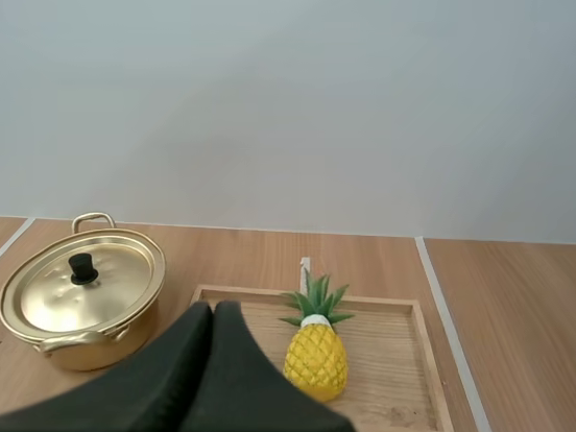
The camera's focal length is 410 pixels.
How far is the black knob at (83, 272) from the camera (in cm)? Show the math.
Actual size ≈ 3.1 cm
Opposite edges: (81, 254), (85, 283)
Apparent size = √((85 − 81)² + (283 − 254)²) = 29 px
Distance from the camera = focal length × actual size ÷ apparent size = 410 × 3.1 ÷ 29 = 43.8 cm
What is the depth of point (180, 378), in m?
0.07
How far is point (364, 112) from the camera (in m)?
0.50
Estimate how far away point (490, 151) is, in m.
0.51
